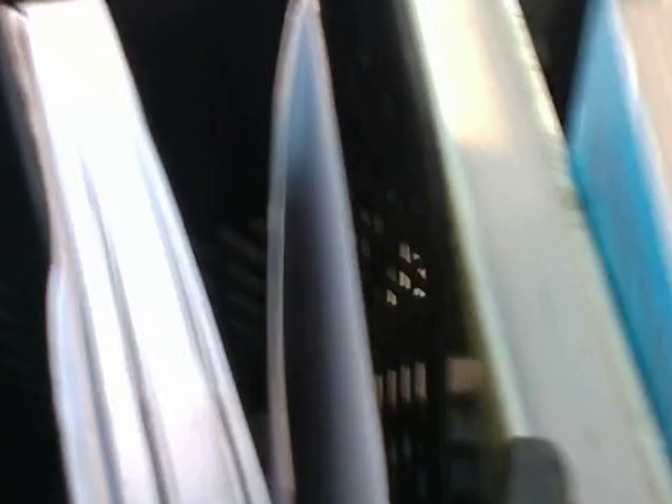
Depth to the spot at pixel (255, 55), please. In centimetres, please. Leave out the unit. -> 23.4
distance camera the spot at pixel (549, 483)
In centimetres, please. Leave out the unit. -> 9.4
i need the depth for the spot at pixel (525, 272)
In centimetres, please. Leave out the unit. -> 16.1
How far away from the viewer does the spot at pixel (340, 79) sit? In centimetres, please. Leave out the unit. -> 21.8
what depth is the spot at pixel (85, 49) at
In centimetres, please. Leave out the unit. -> 16.5
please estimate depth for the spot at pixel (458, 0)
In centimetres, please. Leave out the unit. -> 19.5
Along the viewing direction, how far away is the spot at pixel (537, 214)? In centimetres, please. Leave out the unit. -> 16.8
